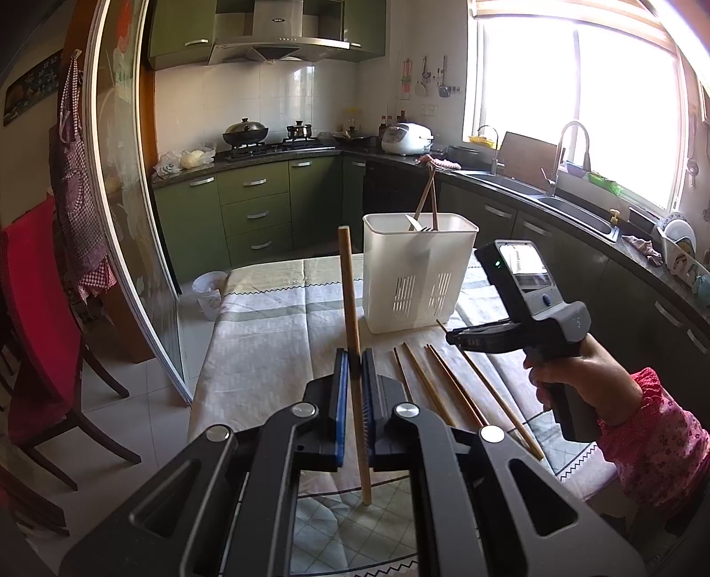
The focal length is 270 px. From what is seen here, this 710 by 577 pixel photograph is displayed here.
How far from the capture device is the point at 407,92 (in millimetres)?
1682

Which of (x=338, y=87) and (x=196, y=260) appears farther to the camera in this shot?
(x=338, y=87)

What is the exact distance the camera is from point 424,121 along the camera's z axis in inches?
66.43

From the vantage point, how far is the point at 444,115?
1.54 m

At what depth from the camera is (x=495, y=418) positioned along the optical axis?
27.0cm

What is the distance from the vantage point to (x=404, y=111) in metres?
1.71

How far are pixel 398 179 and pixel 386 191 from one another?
129 millimetres

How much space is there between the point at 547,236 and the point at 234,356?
102.3cm

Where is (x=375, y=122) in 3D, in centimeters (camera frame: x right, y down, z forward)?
(18.6, -141.0, 197.9)

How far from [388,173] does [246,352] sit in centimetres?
135.4

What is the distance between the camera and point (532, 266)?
23.6 centimetres

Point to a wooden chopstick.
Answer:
(351, 293)

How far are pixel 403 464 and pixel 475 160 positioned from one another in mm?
1737

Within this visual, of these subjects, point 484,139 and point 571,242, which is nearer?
point 571,242

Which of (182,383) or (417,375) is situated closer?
(417,375)

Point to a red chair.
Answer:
[36,311]

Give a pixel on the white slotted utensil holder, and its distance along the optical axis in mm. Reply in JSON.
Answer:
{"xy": [417, 275], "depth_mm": 341}

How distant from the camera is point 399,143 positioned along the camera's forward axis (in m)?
1.48

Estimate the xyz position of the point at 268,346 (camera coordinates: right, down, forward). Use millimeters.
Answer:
(-119, 79, 366)

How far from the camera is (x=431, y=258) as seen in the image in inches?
12.92

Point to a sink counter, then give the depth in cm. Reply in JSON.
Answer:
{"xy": [555, 200], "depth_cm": 100.2}
